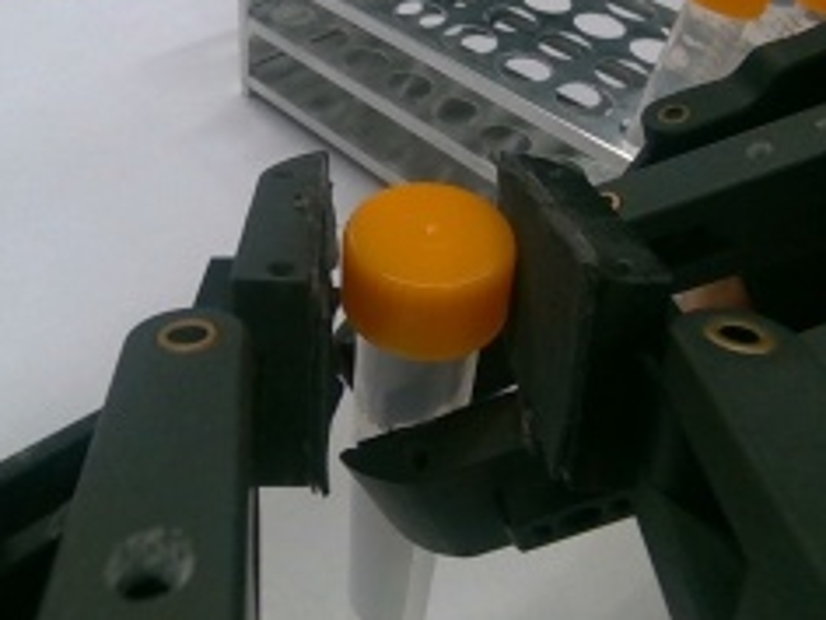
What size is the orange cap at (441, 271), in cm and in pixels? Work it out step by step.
Physical size ≈ 2.0 cm
Opposite edges: (344, 271), (512, 271)
Size in the image = 512 - 344 = 168 px
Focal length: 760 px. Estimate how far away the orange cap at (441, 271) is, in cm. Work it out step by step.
Depth = focal length * physical size / size in the image = 760 * 2.0 / 168 = 9.0 cm
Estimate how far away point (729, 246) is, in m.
0.113
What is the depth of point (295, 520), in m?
0.207
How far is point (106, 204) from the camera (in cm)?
29.5
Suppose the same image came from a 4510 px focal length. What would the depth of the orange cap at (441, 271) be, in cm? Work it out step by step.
Depth = focal length * physical size / size in the image = 4510 * 2.0 / 168 = 53.7 cm
